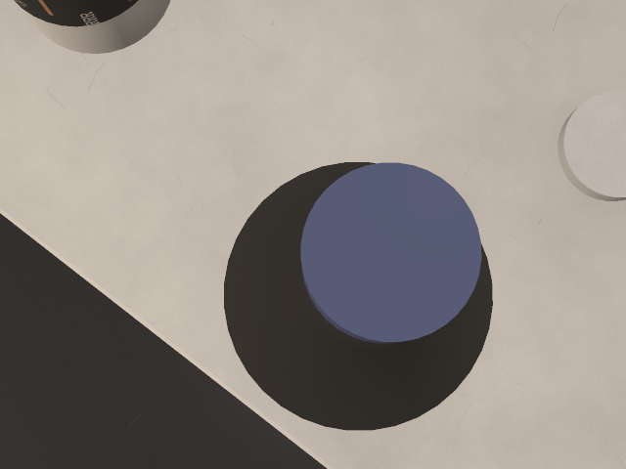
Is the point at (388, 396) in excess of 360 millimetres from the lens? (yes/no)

No

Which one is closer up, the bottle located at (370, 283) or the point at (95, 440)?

bottle located at (370, 283)

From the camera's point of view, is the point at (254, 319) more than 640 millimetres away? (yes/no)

No

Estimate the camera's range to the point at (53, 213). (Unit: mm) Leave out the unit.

467

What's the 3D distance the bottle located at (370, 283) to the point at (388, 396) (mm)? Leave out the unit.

96

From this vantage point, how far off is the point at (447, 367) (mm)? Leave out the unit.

257

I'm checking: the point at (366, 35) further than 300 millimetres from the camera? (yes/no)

Yes

